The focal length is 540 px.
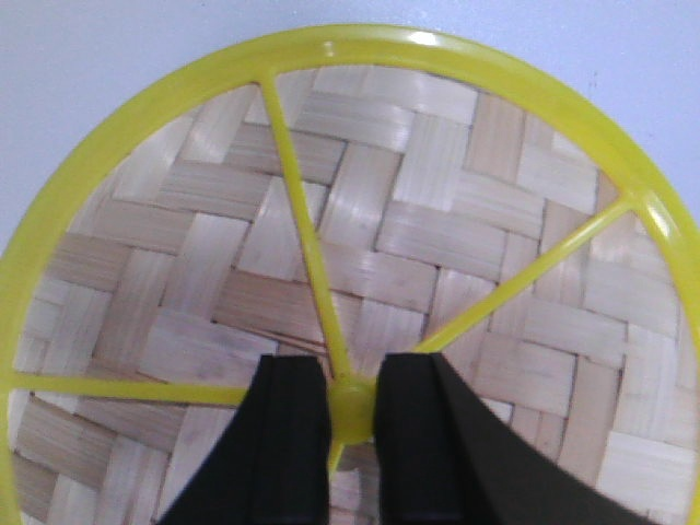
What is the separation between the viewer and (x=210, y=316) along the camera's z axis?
140 mm

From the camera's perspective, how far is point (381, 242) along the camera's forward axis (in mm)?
145

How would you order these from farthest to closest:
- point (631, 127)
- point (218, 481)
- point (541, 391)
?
point (631, 127) > point (541, 391) > point (218, 481)

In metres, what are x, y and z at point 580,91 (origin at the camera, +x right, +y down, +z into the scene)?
(0.131, -0.089, 0.304)

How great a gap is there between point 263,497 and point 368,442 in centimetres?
5.5

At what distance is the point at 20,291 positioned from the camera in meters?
0.150

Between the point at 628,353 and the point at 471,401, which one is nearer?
the point at 471,401

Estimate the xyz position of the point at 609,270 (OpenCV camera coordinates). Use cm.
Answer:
(7.3, 0.6, 15.1)

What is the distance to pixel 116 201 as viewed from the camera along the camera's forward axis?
0.505 feet

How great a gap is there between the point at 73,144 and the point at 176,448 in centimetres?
22.7

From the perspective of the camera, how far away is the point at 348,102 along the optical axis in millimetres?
159

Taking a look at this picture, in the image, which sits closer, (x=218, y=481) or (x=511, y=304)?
(x=218, y=481)

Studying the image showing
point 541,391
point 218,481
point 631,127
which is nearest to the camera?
point 218,481

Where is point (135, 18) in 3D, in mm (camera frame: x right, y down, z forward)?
(-121, -132, 311)

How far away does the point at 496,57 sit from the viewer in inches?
6.36

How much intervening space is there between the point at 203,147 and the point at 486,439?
0.369 ft

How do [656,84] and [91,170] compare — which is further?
[656,84]

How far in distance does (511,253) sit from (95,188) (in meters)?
0.119

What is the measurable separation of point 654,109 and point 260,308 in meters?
0.269

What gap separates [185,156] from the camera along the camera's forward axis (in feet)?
0.511

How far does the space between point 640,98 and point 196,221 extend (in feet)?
0.880

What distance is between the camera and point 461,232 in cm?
14.7

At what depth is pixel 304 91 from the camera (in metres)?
0.160
